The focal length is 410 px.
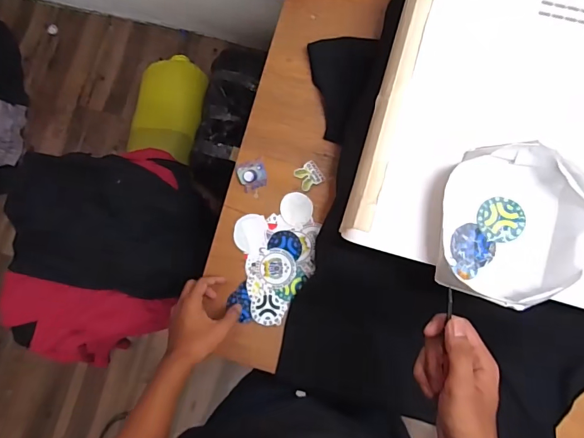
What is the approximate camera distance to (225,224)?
2.295ft

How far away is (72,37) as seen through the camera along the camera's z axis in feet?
5.16

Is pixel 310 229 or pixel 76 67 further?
pixel 76 67

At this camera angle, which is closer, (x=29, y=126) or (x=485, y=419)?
(x=485, y=419)

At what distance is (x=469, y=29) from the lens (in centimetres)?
56.7

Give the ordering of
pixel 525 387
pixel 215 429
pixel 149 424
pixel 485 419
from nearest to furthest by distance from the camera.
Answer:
pixel 485 419 < pixel 149 424 < pixel 215 429 < pixel 525 387

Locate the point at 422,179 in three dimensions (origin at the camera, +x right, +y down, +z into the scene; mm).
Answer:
(167, -51, 542)

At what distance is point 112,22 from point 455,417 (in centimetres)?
176.4

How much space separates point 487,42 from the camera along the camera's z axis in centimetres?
57.1

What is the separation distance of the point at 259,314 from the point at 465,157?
38.7 cm

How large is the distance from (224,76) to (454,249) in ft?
3.50

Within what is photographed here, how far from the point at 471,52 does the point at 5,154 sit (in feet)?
5.33

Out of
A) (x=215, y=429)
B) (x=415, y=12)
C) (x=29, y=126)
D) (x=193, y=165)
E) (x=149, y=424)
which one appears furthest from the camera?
(x=29, y=126)

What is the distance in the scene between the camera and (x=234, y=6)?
5.929 feet

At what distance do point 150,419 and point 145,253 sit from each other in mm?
512

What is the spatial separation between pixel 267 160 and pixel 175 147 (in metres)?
0.82

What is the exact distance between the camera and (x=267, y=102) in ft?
2.38

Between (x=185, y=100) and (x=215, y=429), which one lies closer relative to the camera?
(x=215, y=429)

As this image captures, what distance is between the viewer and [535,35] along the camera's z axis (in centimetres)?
57.0

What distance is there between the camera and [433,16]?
56.4 centimetres

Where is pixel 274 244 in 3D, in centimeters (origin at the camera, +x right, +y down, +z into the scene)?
(-3.1, 4.4, 69.1)

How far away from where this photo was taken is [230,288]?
27.15 inches

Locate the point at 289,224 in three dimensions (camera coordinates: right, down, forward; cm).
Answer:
(-0.5, 1.0, 69.4)
